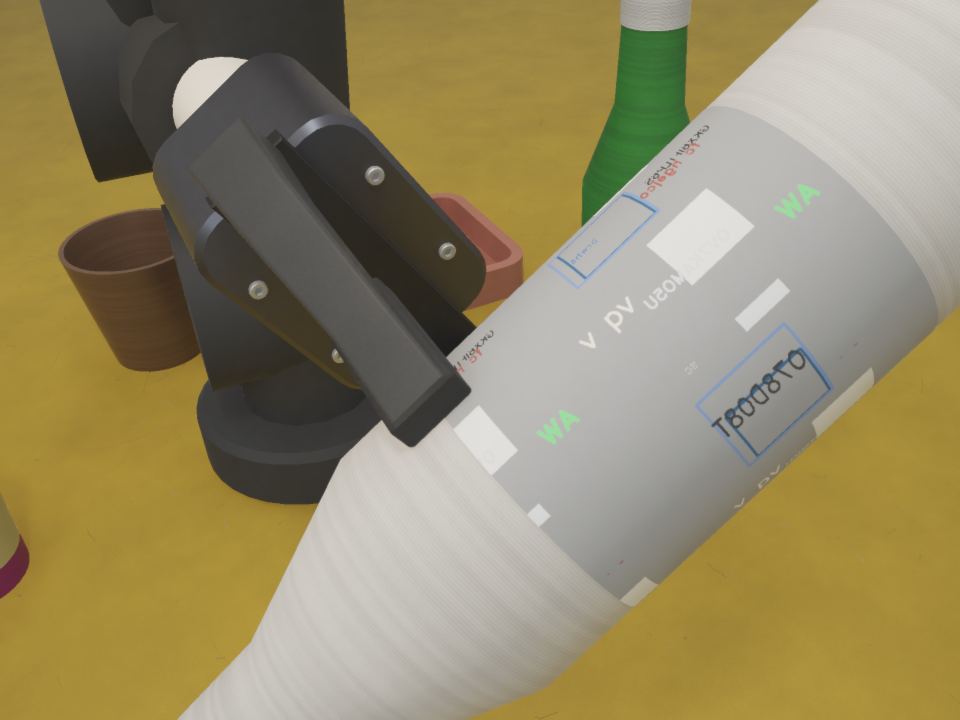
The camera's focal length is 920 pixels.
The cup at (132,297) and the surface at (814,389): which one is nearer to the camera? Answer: The surface at (814,389)
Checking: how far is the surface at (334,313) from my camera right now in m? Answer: About 0.175 m
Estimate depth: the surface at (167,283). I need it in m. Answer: About 0.538 m
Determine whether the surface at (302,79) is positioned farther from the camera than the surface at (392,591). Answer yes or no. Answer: Yes
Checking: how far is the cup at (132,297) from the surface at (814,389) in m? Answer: About 0.459 m
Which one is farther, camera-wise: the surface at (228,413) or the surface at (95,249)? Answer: The surface at (95,249)
